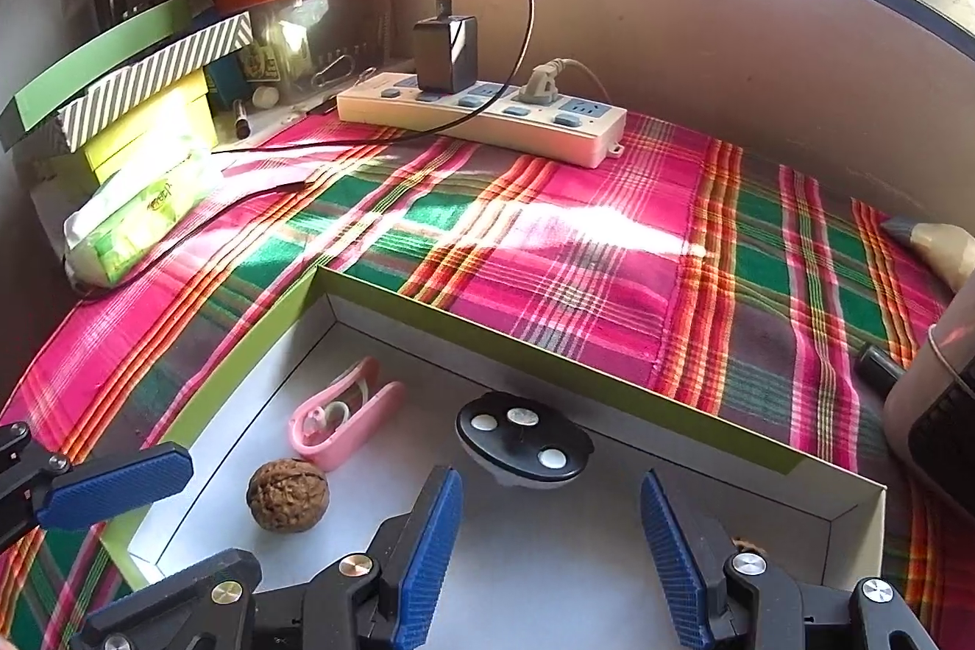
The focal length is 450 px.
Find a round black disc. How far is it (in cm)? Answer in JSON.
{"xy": [523, 439], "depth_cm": 14.4}
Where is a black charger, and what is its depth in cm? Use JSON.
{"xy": [444, 54], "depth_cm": 29.0}
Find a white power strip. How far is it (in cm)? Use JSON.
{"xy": [539, 136], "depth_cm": 29.3}
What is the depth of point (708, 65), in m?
0.360
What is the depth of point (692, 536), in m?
0.085
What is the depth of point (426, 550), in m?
0.083
